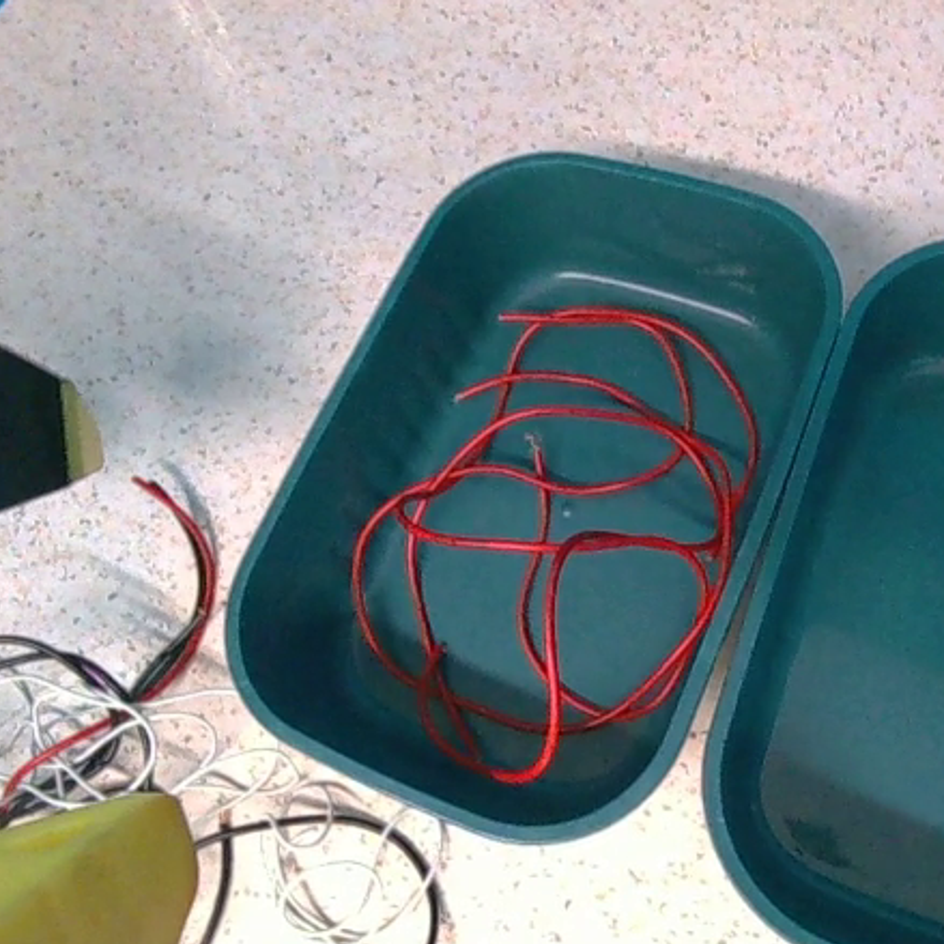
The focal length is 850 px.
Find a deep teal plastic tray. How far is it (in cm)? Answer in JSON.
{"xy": [553, 231], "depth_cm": 35.9}
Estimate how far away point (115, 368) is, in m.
0.411
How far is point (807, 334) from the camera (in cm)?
32.6
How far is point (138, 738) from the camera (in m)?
0.345
